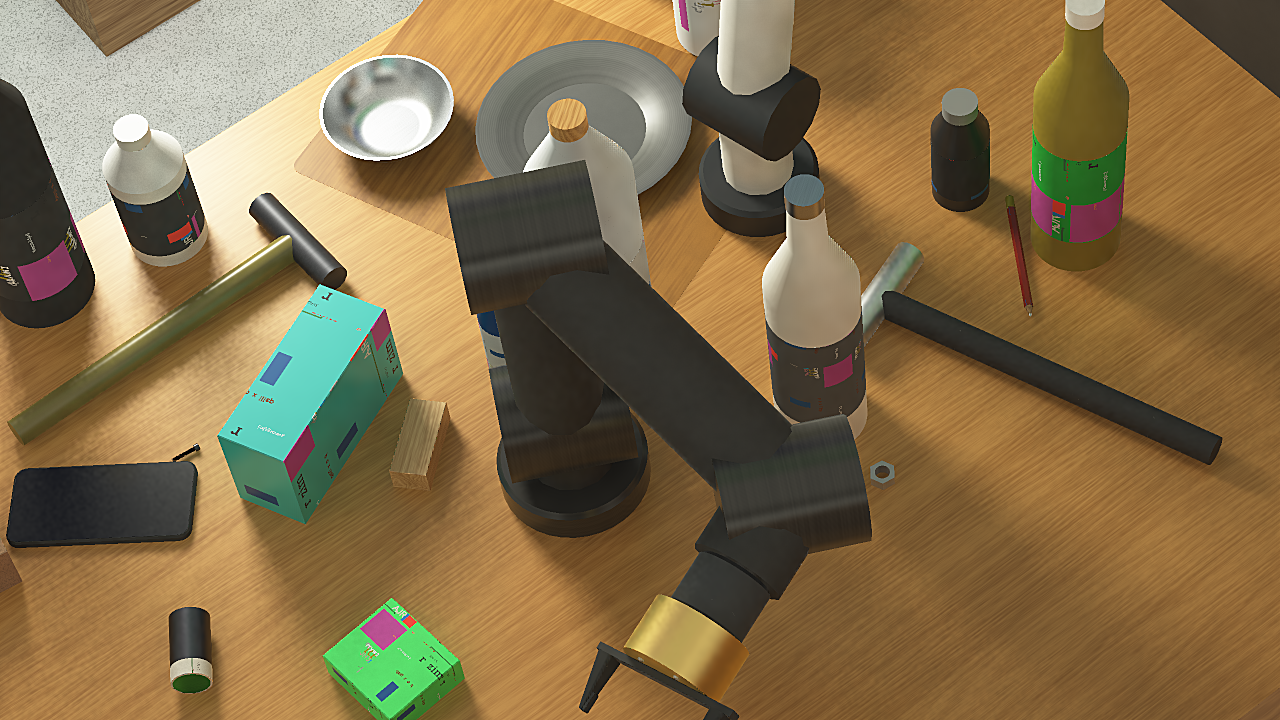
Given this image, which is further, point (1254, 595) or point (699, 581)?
point (1254, 595)

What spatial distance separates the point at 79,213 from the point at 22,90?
0.23 meters

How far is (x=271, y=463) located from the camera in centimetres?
244.8

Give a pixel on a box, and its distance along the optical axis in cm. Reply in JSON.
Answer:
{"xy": [393, 665], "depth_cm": 239.6}

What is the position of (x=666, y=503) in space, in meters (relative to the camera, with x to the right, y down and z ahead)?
(0.022, 0.116, 2.492)

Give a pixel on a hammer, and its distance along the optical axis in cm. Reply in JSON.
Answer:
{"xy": [189, 315], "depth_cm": 261.6}

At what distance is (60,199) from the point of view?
8.441 feet

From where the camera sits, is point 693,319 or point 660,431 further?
point 693,319

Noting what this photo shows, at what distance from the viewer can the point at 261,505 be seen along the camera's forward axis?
2.52 m

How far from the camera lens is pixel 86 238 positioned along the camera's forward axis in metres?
2.70

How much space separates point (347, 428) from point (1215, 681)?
2.385ft

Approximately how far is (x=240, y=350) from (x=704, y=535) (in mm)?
590

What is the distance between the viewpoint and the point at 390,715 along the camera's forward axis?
2.37 m

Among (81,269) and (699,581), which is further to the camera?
(81,269)

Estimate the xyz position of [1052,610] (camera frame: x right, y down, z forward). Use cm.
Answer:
(32.3, 19.6, 240.4)

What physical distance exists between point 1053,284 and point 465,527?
53.5 cm

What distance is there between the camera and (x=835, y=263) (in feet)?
7.67

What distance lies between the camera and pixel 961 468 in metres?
2.49

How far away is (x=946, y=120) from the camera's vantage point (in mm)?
2554
